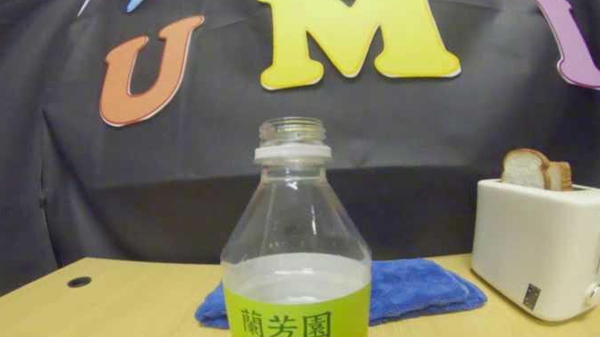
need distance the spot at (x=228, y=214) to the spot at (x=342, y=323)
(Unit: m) It's about 0.459 m.
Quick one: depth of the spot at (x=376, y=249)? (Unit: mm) Around 461 mm.
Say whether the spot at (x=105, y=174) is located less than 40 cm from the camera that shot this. No
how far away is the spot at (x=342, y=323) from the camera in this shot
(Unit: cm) Approximately 8.5 cm.
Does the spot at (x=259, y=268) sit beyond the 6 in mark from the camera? No
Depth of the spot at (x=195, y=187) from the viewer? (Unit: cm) Close to 53.1 cm.
